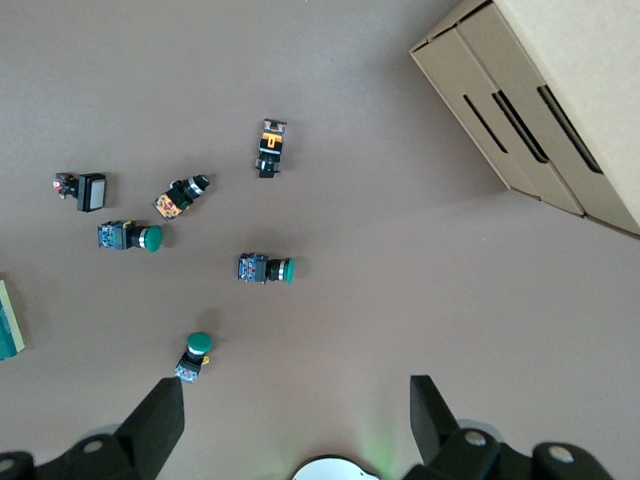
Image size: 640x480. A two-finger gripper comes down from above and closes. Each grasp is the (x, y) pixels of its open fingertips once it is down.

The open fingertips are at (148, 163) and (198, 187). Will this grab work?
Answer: No

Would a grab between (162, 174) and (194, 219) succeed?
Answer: Yes

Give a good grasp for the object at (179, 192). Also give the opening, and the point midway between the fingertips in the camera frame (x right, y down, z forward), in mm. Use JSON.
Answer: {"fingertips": [[169, 176], [199, 207]], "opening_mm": 57, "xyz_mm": [-194, -69, 543]}

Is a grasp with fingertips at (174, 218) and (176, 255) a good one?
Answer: No

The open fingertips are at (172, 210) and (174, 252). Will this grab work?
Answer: No

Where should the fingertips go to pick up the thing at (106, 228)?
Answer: [[132, 214], [134, 251]]

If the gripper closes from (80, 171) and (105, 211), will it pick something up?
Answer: Yes

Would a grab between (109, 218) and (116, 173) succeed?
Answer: No

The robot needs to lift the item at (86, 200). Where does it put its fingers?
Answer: [[74, 184], [117, 198]]

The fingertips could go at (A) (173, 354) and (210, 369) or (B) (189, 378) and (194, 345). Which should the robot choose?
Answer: A

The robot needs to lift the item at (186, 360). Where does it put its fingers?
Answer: [[178, 350], [211, 362]]

